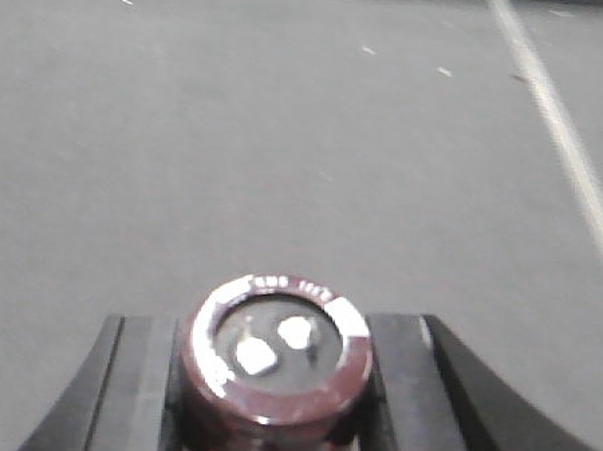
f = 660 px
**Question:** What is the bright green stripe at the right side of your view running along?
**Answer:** The stripe on the right is whitish, not bright green, and it runs along the grey surface.

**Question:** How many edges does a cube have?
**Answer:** Twelve edges

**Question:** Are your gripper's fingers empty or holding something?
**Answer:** Holding something

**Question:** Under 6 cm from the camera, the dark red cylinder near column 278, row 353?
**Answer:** No

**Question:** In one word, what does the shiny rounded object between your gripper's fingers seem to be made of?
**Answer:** Plastic

